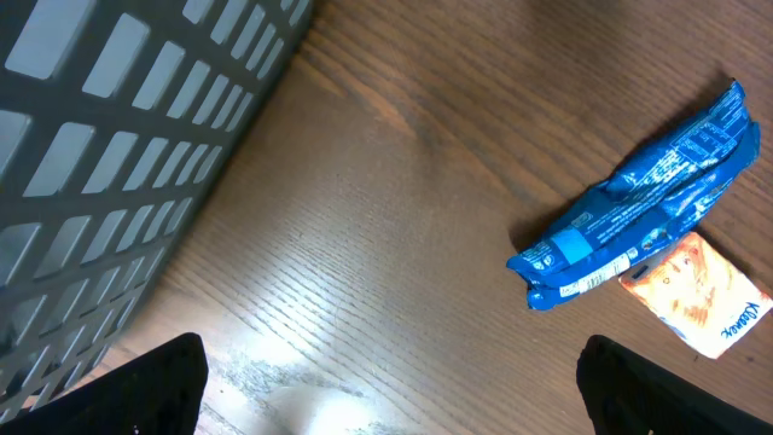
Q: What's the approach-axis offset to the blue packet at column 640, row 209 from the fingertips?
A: Something like 161 millimeters.
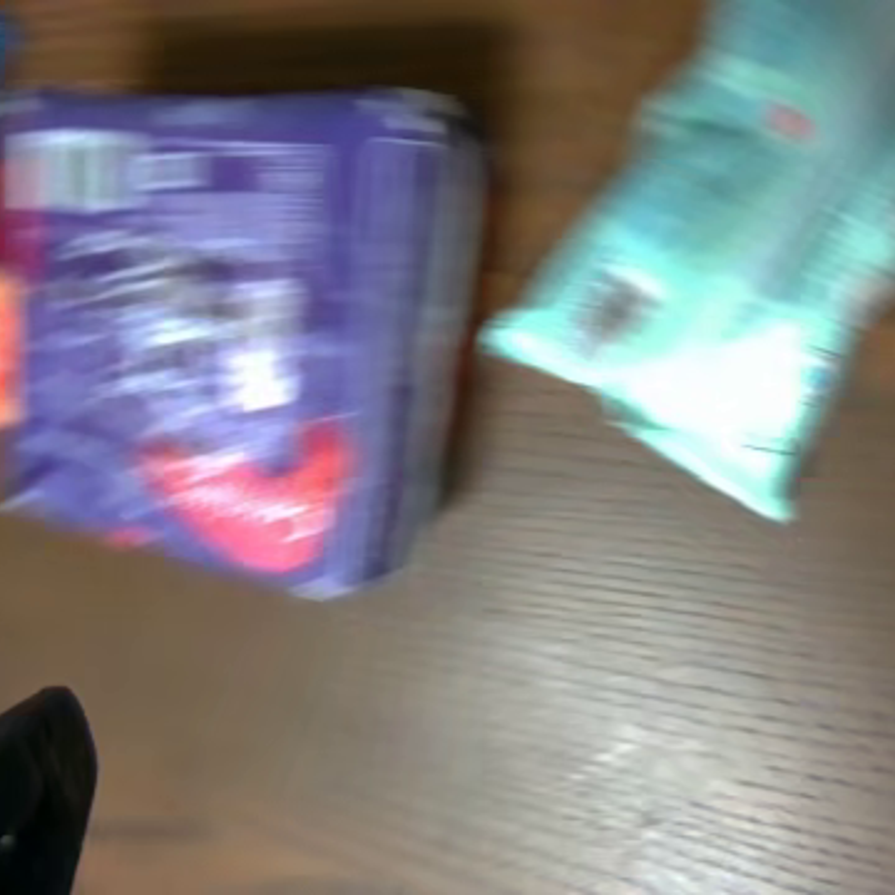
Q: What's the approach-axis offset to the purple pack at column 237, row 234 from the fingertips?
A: Something like 132 millimeters.
